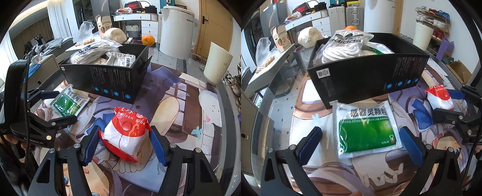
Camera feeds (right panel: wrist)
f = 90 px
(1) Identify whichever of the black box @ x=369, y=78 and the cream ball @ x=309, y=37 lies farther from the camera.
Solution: The cream ball
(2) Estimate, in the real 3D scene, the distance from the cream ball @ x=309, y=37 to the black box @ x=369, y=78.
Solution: 366mm
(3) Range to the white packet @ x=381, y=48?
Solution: 140mm
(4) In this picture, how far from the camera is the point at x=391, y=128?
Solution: 112mm
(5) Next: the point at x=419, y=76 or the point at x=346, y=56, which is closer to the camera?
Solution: The point at x=346, y=56
